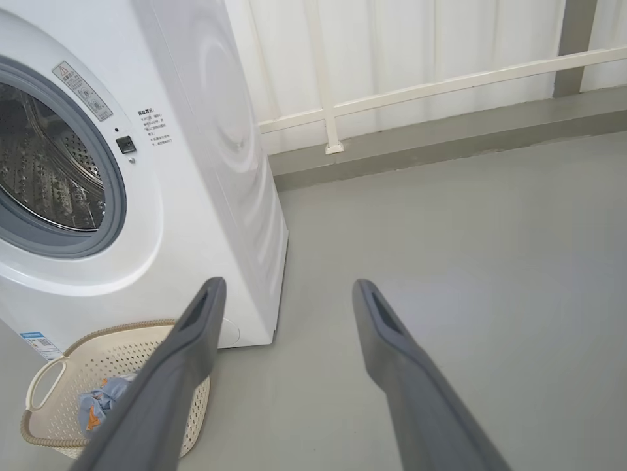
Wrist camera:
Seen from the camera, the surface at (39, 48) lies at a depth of 34.0 centimeters.
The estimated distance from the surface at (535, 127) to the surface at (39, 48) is 128.9 centimeters.
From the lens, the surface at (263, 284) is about 63.2 centimeters away.
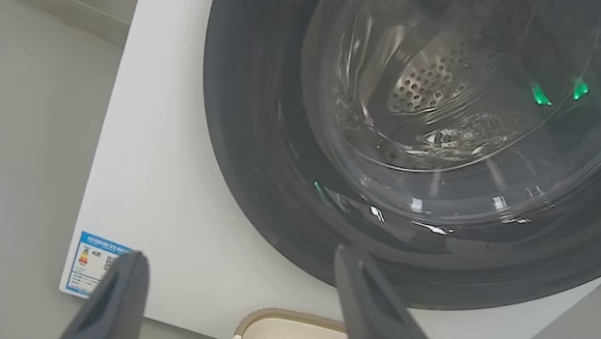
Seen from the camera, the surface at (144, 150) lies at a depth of 44.3 centimeters.
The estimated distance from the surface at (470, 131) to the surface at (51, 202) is 57.2 centimeters.
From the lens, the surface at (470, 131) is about 51.0 centimeters away.
